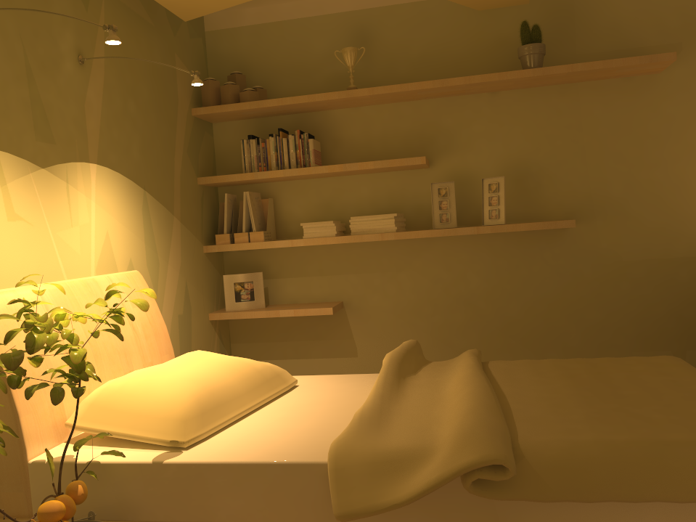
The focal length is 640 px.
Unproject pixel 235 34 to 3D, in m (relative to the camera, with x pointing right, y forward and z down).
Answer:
(-0.69, 3.98, -1.40)

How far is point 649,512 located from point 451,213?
2.24 metres

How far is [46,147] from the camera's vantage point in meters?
2.43

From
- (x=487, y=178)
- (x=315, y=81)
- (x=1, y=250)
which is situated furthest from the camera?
(x=315, y=81)

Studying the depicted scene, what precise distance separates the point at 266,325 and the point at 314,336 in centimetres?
32

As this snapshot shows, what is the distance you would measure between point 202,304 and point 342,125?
53.1 inches

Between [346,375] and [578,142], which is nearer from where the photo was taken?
[346,375]

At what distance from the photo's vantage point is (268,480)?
1770mm

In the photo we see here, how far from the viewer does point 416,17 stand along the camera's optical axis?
3762mm

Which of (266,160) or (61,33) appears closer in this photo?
(61,33)

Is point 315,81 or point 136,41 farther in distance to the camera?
point 315,81

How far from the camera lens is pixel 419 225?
3.83 m

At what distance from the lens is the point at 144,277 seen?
3.09 meters

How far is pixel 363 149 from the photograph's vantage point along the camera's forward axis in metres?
3.86

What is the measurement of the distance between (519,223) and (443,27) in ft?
4.07

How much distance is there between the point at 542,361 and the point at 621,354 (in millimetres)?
1321

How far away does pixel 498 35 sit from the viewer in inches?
145

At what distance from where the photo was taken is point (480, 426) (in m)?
1.64

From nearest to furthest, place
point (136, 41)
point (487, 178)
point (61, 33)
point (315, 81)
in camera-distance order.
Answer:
1. point (61, 33)
2. point (136, 41)
3. point (487, 178)
4. point (315, 81)

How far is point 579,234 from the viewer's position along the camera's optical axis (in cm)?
366

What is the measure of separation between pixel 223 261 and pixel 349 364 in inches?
40.4

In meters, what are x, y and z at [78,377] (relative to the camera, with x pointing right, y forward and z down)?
(-0.75, 1.79, 0.33)

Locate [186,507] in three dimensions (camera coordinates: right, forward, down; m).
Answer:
(-0.46, 1.82, 0.70)
